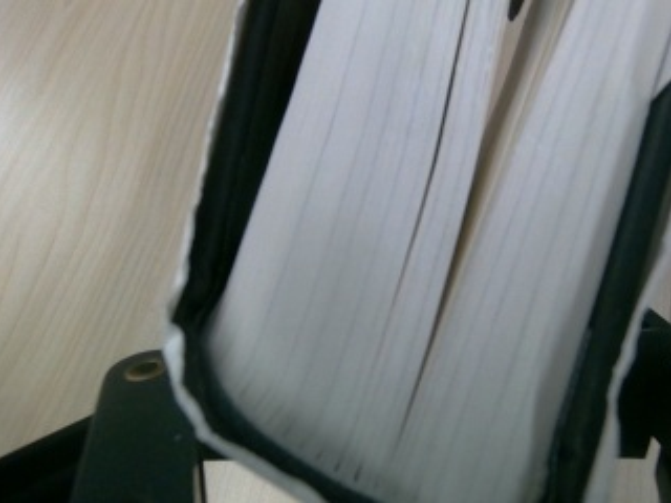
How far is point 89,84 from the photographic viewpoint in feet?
1.04

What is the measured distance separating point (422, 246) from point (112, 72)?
1.057ft

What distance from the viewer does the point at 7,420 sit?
0.821 ft

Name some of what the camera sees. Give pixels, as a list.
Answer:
- page block [393,210]

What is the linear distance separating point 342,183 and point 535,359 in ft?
0.13

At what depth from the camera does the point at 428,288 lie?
2.75 inches

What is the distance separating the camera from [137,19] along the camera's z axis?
0.33m

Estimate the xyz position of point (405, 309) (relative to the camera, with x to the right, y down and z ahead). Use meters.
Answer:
(0.011, 0.009, 0.070)

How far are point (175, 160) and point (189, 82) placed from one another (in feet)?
0.19

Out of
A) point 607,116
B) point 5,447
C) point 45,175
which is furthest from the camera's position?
point 45,175

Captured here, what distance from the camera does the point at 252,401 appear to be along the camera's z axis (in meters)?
0.07

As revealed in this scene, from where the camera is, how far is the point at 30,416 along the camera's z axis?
250 mm

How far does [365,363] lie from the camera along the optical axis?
0.07 meters

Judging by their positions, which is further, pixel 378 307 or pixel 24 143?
pixel 24 143

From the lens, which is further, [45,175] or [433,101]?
[45,175]

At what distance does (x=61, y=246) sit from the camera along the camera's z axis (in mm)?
280

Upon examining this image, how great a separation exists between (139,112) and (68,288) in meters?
0.12

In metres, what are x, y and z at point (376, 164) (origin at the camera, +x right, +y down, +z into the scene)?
(0.007, -0.014, 0.071)
